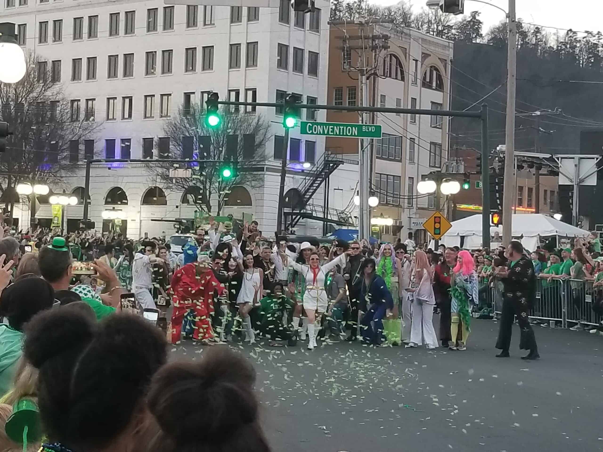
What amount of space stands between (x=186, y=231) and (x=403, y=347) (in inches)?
1329

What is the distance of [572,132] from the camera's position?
226ft

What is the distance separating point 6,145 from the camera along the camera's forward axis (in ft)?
36.3

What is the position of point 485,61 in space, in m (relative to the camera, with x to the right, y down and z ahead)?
(13.92, -12.44, 68.25)

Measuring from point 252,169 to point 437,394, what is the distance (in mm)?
46360

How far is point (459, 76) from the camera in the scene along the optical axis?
7119cm

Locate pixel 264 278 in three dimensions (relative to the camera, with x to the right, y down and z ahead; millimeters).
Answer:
(-757, 1088, 18672)

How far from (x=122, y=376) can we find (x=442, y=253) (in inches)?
728

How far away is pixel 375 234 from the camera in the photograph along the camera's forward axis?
2416 inches

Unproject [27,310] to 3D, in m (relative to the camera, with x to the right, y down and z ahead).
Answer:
(-1.35, 0.42, 4.46)

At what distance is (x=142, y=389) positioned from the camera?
8.29 feet

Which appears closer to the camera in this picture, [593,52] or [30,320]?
[30,320]

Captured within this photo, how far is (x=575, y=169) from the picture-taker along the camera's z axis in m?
27.5

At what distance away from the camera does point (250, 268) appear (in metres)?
17.8

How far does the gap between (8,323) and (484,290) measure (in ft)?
73.2

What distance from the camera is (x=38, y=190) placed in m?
40.7

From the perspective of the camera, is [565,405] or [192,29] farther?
[192,29]

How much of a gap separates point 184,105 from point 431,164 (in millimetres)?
20673

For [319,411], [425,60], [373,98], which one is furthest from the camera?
[425,60]

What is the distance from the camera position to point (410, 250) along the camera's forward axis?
95.4ft

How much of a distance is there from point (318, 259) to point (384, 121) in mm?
47957

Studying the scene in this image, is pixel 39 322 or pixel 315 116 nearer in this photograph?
pixel 39 322

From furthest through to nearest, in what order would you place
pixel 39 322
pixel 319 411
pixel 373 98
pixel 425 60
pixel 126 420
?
pixel 425 60 → pixel 373 98 → pixel 319 411 → pixel 39 322 → pixel 126 420
